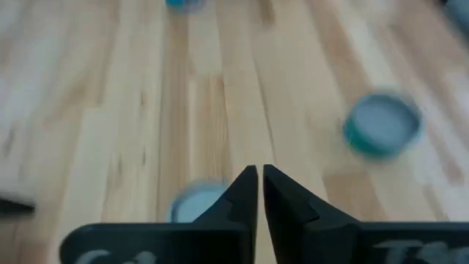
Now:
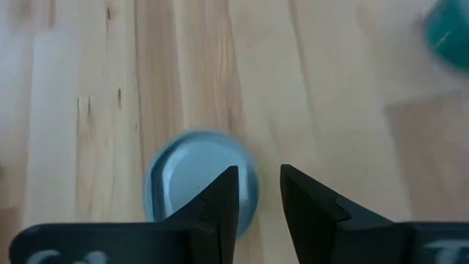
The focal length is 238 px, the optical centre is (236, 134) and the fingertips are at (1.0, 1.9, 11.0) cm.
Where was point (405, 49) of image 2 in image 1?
[331, 139]
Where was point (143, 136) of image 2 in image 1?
[160, 185]
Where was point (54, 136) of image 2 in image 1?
[88, 182]
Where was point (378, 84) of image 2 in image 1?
[316, 160]
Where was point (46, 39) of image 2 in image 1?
[94, 113]
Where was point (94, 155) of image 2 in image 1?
[119, 198]
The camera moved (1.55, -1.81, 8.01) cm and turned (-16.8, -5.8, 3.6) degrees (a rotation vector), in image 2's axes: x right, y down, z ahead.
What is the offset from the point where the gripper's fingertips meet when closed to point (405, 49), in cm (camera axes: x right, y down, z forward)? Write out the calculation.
Same point in image 1: (331, 139)
Lens distortion: small
Corrected for the turn = (331, 139) rotated by (16.8, 5.8, -3.6) degrees = (363, 59)
Shift in x = 363 - 405 = -42 px
Pixels from centre = 363 - 236 = 127 px
Depth = (focal length * move right - pixels from centre * move ahead) / shift = (238 * 1.55 - 127 * 8.01) / (-42) = (368.9 - 1017.27) / (-42) = -648.37 / (-42) = 15.4 cm
Right of the camera = (x - centre x) * depth / focal length = (405 - 236) * 15.4 / 238 = 10.9 cm
Down from the camera = (y - centre y) * depth / focal length = (49 - 134) * 15.4 / 238 = -5.5 cm
From the fingertips = (right, down, depth) - fingertips = (10.9, -5.5, 15.4) - (1.0, 1.9, 11.0) = (9.9, -7.4, 4.4) cm
Would closing now pinch that exact spot? no
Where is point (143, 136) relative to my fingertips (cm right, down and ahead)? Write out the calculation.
Same point in image 1: (160, 185)
Lens distortion: small
Corrected for the turn = (160, 185) rotated by (16.8, 5.8, -3.6) degrees = (188, 118)
Shift in x = 188 - 143 = 45 px
Pixels from centre = 188 - 236 = -48 px
Depth = (focal length * move right - pixels from centre * move ahead) / shift = (238 * 1.55 - (-48) * 8.01) / 45 = (368.9 - (-384.48)) / 45 = 753.38 / 45 = 16.7 cm
Right of the camera = (x - centre x) * depth / focal length = (143 - 236) * 16.7 / 238 = -6.5 cm
Down from the camera = (y - centre y) * depth / focal length = (136 - 134) * 16.7 / 238 = 0.1 cm
From the fingertips = (right, down, depth) - fingertips = (-6.5, 0.1, 16.7) - (1.0, 1.9, 11.0) = (-7.5, -1.8, 5.7) cm
Would closing now pinch that exact spot? no
